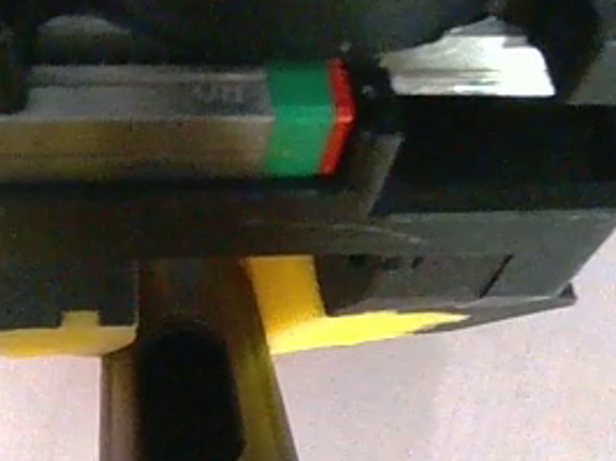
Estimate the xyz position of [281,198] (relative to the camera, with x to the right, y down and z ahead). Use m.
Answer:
(-0.002, -0.002, 0.057)

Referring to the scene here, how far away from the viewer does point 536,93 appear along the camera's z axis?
0.066m

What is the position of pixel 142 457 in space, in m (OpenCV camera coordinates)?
(-0.019, 0.026, 0.103)

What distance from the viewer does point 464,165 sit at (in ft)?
0.206

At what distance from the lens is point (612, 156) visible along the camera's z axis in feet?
0.213

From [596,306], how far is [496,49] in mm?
243

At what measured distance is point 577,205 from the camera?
0.064 metres

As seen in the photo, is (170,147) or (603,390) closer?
(170,147)

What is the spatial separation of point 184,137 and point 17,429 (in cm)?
26.1

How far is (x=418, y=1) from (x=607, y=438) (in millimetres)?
244

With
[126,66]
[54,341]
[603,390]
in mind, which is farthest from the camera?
[603,390]

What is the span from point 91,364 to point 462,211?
0.827ft

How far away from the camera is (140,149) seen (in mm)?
53

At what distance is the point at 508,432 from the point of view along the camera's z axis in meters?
0.274

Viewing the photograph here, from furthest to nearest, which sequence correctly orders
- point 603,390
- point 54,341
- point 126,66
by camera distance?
point 603,390, point 54,341, point 126,66

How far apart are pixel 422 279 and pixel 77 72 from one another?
1.30 inches

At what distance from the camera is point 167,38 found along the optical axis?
0.164ft

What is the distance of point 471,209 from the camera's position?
2.44 inches

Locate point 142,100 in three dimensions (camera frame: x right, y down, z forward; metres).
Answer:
(-0.009, -0.007, 0.051)

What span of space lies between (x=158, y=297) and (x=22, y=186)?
0.067 meters

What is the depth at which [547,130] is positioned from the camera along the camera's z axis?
65 millimetres

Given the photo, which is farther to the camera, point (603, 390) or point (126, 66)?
point (603, 390)

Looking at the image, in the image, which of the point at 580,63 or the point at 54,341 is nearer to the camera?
the point at 580,63
